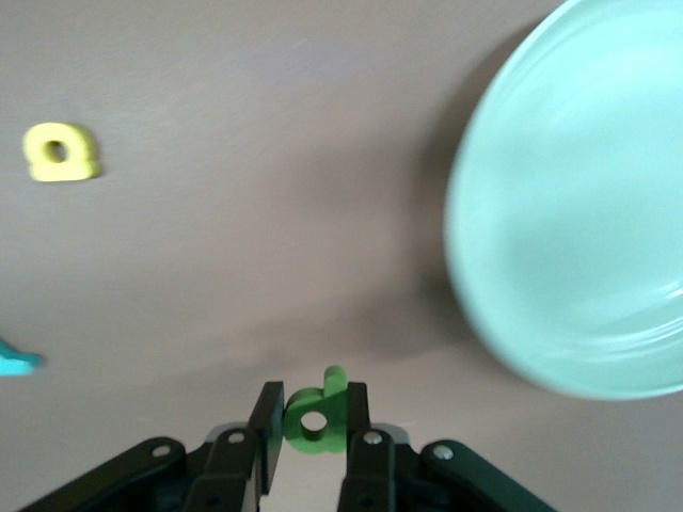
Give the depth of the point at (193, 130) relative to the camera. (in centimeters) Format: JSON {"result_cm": 18.8}
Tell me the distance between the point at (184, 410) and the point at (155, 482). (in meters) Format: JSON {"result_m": 0.137}
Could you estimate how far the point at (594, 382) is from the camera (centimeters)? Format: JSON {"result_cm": 21.0}
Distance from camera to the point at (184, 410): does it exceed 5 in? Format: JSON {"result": true}
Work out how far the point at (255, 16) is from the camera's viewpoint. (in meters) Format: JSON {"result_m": 0.176}
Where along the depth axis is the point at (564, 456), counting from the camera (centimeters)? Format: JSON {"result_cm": 25.0}
